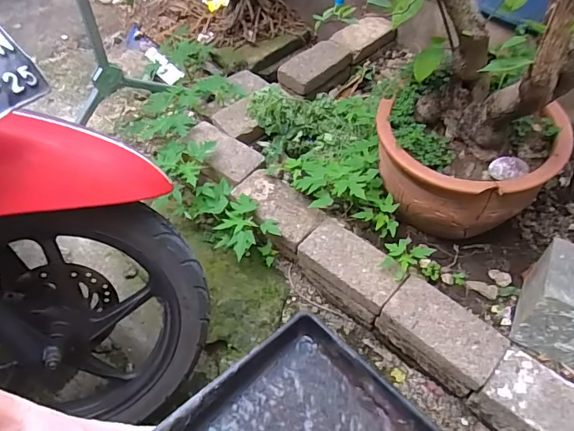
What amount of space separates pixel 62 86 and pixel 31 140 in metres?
1.058

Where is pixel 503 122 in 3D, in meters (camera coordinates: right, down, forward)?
(0.397, -0.170, 0.809)

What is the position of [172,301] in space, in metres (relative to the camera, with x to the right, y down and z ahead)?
(-0.198, 0.149, 0.760)

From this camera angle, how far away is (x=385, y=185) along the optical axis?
944mm

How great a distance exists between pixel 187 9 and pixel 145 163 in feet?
4.193

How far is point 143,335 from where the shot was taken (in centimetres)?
96.0

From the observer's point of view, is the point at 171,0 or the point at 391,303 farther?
the point at 171,0

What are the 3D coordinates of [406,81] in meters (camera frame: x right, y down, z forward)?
(0.257, -0.288, 0.950)

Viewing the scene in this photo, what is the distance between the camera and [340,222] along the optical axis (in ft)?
3.348

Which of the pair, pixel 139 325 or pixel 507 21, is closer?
pixel 139 325

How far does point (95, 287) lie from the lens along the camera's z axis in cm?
77.5

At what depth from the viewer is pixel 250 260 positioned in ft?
3.406

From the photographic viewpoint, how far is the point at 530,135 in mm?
882

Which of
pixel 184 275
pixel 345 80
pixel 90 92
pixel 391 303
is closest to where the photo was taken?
pixel 184 275

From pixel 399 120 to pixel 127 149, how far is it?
0.545 metres

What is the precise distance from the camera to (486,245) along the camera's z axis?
1.014 m

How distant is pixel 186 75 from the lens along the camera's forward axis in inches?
64.15

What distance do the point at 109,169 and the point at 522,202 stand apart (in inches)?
28.36

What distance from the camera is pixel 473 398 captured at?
790mm

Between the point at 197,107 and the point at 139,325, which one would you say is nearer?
the point at 139,325

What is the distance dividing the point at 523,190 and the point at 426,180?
0.540 feet

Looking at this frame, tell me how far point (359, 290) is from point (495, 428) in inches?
13.39

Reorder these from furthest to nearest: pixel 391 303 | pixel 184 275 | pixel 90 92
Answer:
pixel 90 92 → pixel 391 303 → pixel 184 275
